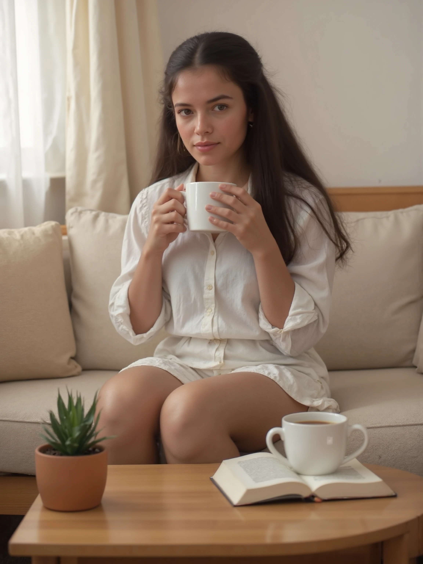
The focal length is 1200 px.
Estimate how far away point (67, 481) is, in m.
1.609
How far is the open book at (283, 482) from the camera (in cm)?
164.9
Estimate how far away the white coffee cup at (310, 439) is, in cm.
167.1
